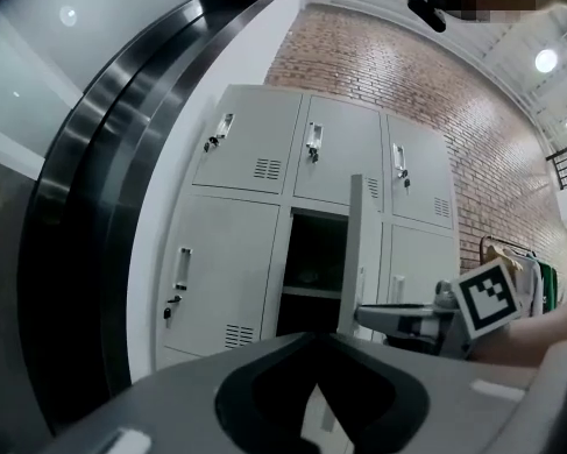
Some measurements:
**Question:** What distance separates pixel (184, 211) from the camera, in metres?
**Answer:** 0.457 metres

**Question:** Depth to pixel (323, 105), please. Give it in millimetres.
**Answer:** 555 millimetres

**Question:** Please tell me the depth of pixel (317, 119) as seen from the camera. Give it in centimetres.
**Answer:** 53.7 centimetres

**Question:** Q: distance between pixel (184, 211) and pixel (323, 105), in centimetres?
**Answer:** 55.9 centimetres

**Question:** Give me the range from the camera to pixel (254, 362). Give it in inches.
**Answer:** 2.5 inches

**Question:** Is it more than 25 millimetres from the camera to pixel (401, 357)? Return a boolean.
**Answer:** true

